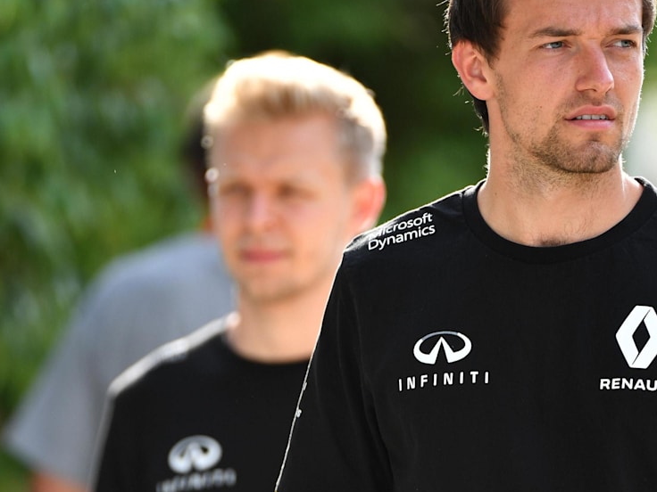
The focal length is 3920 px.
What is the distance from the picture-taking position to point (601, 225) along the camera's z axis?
19.2 ft

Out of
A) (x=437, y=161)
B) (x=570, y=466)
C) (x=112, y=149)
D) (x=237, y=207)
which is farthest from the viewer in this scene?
(x=437, y=161)

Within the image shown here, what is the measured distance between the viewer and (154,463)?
820 centimetres

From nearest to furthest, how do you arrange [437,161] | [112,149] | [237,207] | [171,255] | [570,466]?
[570,466] < [237,207] < [171,255] < [112,149] < [437,161]

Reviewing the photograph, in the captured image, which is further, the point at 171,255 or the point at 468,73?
the point at 171,255

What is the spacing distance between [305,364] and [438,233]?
2.01 metres

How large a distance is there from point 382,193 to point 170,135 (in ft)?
21.1

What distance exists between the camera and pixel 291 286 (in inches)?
324

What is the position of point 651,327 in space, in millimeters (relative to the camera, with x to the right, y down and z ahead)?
(468, 118, 5686)

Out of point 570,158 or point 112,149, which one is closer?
point 570,158

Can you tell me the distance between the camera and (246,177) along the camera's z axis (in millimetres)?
8497

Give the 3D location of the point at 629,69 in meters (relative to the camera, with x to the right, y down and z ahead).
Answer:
(0.45, -0.27, 5.89)

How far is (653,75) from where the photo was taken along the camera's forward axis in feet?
78.3

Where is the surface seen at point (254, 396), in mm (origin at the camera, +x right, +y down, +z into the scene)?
(-153, 312, 8140)

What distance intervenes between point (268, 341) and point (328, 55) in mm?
13447

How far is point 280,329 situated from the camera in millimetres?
8203

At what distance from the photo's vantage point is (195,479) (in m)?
8.05

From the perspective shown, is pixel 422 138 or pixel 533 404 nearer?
pixel 533 404

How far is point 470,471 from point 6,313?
25.5ft

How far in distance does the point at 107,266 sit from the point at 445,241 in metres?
9.14

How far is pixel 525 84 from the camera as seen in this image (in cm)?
593

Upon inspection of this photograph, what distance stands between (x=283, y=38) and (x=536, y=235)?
1505cm

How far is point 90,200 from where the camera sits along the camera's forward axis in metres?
14.5
